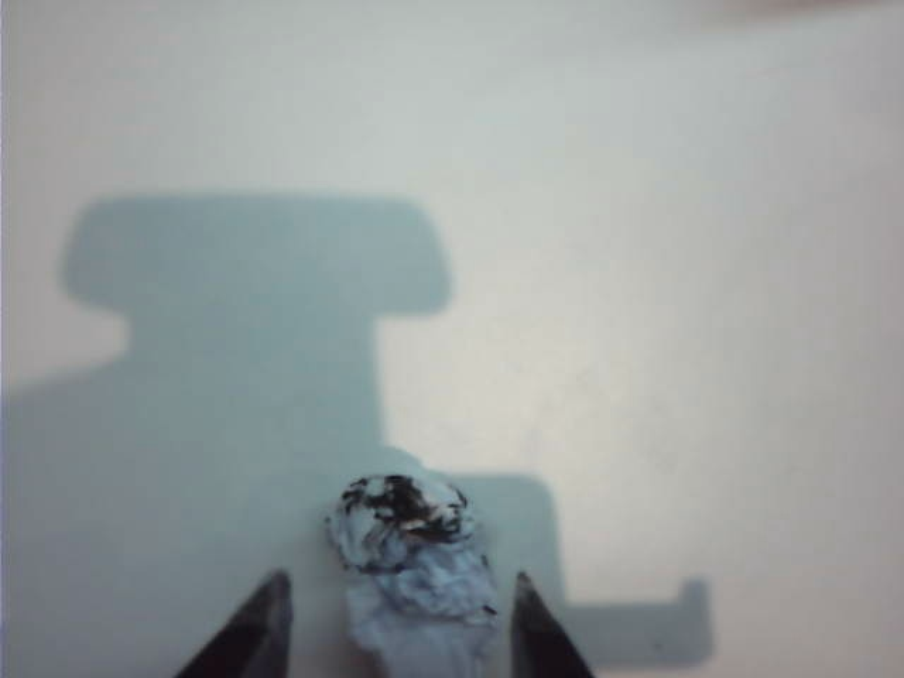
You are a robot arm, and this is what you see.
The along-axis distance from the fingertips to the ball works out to 0.028 metres.
